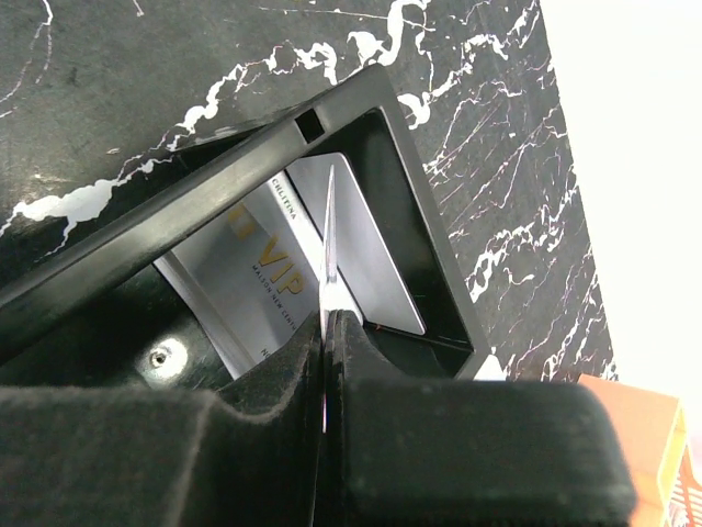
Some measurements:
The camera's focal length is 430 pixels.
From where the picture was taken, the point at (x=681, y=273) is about 43 cm away.
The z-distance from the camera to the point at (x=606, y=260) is 47 cm.
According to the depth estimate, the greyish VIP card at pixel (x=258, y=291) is 17 cm from the camera.
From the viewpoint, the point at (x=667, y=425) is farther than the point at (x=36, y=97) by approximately 25 cm.
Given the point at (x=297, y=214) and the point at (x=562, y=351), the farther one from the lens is the point at (x=562, y=351).
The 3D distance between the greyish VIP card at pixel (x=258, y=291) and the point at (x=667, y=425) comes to 40 cm.
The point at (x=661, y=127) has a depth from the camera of 36 cm.
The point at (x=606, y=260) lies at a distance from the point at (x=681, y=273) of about 7 cm.
